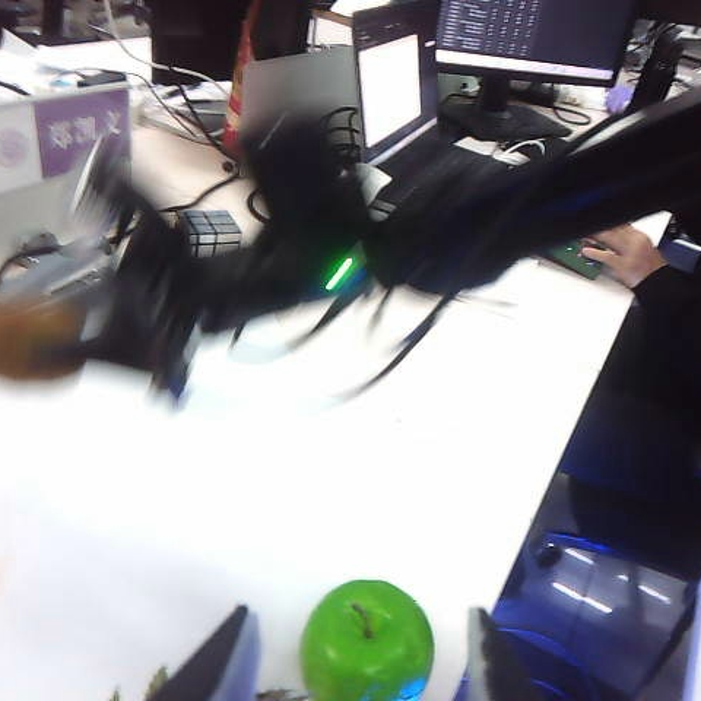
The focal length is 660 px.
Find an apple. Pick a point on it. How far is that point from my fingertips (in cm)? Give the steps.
Where the fingertips would meet: at (361, 618), depth: about 9.5 cm
Apple: at (365, 646), depth: about 37.6 cm
Forward = object depth - fingertip depth = 37.6 - 9.5 = 28.1 cm
Right of the fingertips: about -2.5 cm
Down from the fingertips: about 12.8 cm
Total distance = sqrt(forward^2 + right^2 + down^2) = sqrt(28.1^2 + (-2.5)^2 + 12.8^2) = 31.0 cm
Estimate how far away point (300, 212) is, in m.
0.376
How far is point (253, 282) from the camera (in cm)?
39.2
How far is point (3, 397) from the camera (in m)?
0.558
